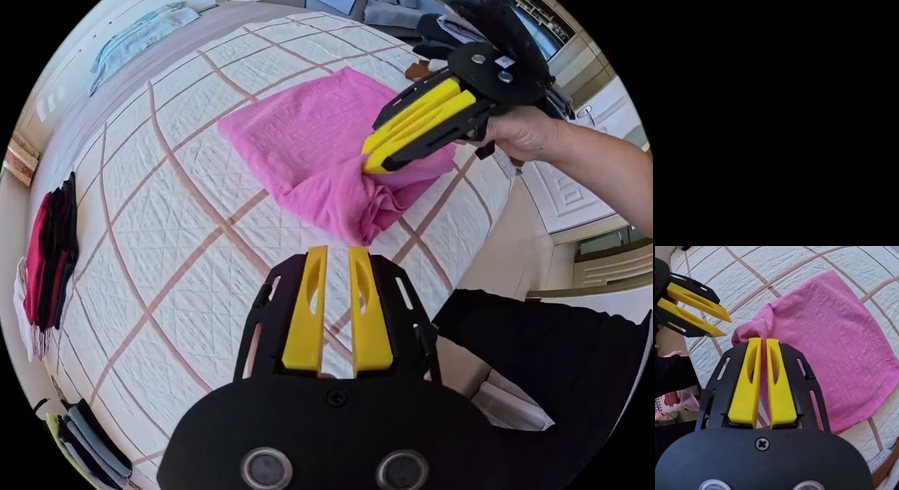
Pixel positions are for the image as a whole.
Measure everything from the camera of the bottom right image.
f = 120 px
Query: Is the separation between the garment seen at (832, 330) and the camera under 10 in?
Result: Yes
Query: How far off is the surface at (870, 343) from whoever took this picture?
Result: Approximately 18.6 cm
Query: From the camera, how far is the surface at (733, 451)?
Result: Approximately 4.5 cm
